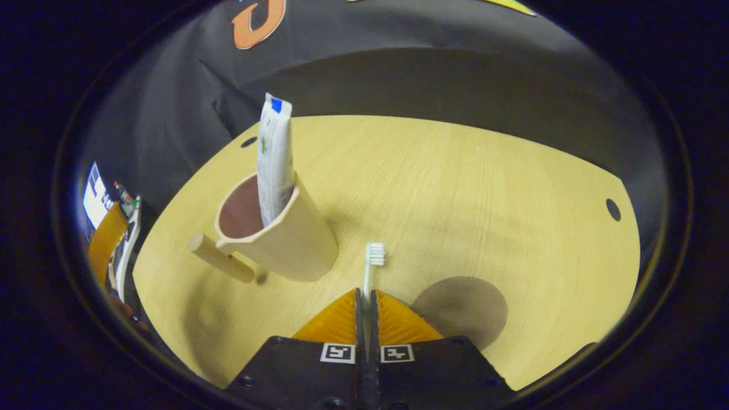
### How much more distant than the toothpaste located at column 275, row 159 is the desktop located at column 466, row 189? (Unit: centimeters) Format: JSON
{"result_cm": 11.3}

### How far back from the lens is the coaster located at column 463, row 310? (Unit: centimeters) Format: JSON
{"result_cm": 13.1}

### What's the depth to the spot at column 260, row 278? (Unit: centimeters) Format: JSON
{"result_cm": 18.9}

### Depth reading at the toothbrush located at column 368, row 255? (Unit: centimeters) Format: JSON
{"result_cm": 16.4}

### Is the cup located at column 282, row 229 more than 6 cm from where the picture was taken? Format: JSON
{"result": true}

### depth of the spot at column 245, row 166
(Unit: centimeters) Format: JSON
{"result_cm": 36.3}

